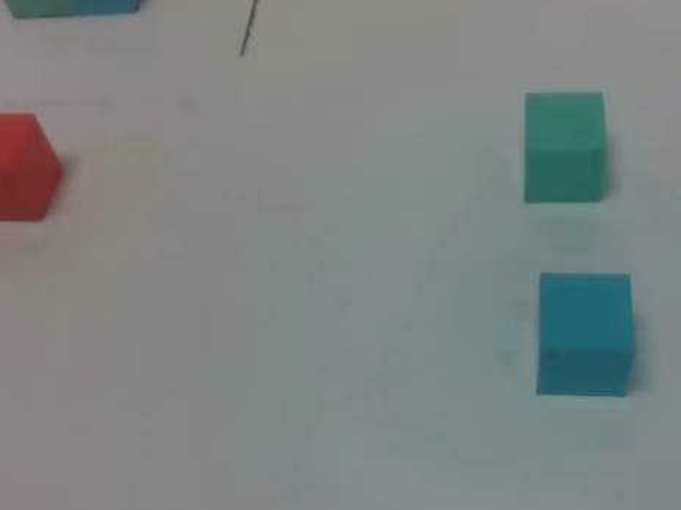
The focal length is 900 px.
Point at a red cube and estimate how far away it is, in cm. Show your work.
Location: (11, 167)
Endpoints: (19, 114), (19, 220)
Size in pixels = 220 - 114 = 106 px
Physical size ≈ 5.5 cm
Depth = focal length × physical size / size in pixels = 900 × 5.5 / 106 = 46.7 cm
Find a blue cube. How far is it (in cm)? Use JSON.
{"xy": [585, 333], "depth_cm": 37.8}
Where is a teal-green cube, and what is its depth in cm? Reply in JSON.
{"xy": [566, 148], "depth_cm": 44.4}
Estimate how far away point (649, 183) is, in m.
0.480
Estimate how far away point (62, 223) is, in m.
0.475
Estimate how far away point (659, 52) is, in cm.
54.5
